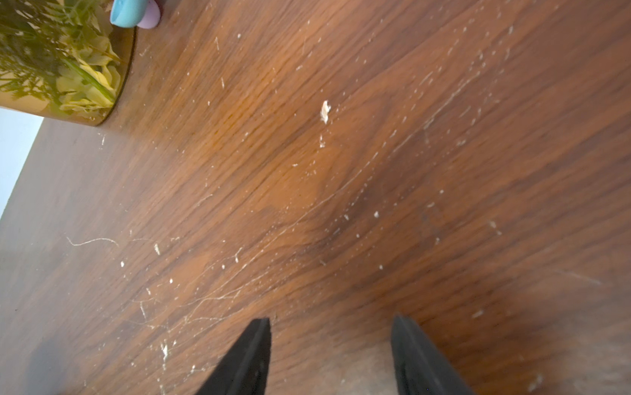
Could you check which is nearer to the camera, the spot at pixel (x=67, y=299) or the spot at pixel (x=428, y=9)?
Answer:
The spot at pixel (x=428, y=9)
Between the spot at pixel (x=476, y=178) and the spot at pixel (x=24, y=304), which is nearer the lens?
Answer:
The spot at pixel (x=476, y=178)
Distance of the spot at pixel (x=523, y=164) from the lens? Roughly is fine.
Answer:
85 mm
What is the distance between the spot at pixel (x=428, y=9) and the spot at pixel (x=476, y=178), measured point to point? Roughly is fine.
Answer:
70 mm
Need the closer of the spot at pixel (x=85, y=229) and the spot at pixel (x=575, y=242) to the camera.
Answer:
The spot at pixel (x=575, y=242)
